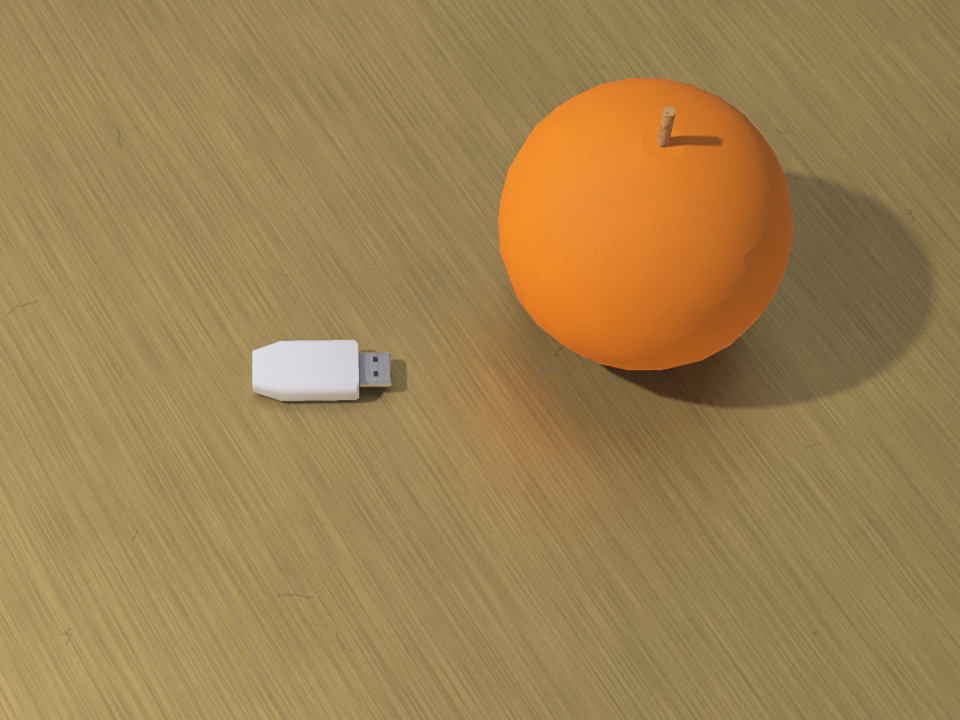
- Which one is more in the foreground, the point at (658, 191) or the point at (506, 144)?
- The point at (658, 191).
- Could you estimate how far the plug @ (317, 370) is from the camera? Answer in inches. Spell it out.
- Eighteen inches.
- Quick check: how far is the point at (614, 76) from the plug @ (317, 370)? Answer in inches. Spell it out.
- Four inches.
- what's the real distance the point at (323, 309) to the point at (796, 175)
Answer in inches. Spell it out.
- Five inches.
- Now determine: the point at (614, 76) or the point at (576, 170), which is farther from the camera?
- The point at (614, 76).
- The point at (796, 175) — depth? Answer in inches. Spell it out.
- Twenty inches.
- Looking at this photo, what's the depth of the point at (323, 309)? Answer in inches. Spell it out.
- Nineteen inches.
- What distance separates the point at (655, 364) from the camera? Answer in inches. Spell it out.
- Eighteen inches.
